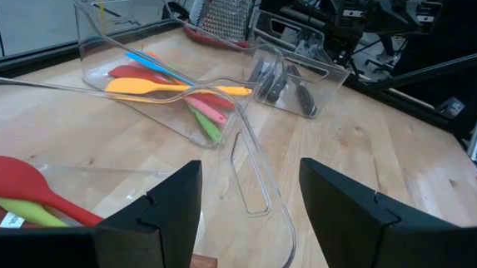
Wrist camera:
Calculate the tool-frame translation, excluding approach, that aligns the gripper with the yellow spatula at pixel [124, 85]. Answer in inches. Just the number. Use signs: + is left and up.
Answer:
5.9, -1.1
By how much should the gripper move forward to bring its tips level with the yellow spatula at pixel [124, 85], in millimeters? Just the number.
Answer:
276
